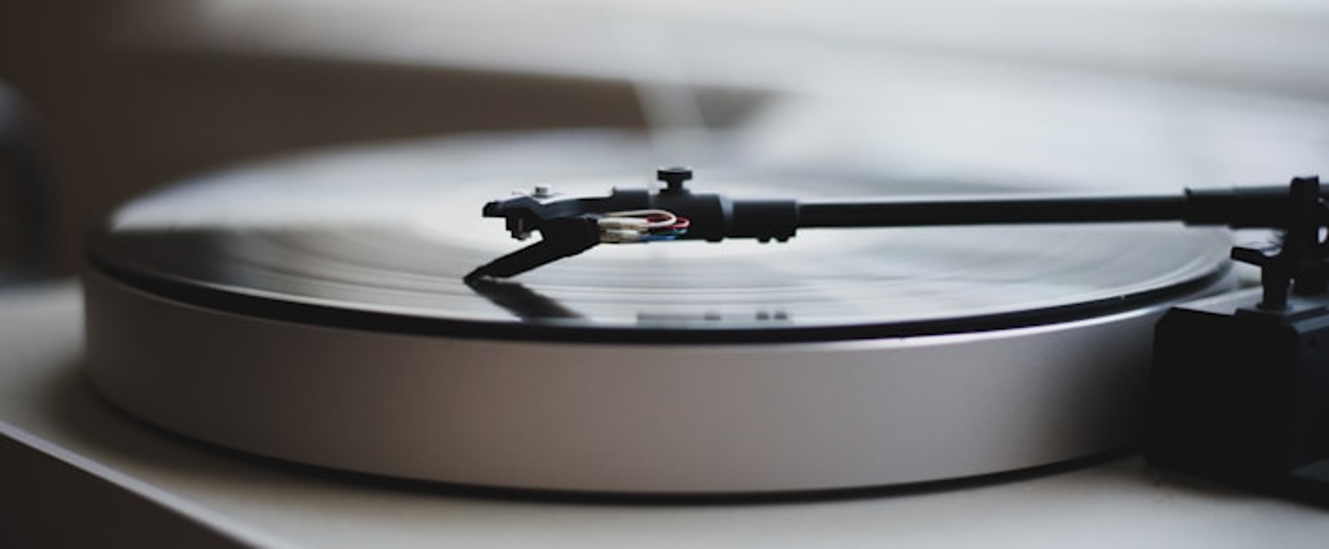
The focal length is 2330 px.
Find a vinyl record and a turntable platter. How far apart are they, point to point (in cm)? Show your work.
Vinyl record: at (627, 283), depth: about 62.0 cm
Turntable platter: at (621, 336), depth: about 55.2 cm
Gap across the image: about 1.2 cm
Depth gap = 62.0 - 55.2 = 6.8 cm
Total distance = sqrt(gap across the image^2 + depth gap^2) = sqrt(1.2^2 + 6.8^2) = 6.9 cm
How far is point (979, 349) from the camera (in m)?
0.566
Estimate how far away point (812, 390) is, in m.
0.554
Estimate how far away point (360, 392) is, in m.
0.568
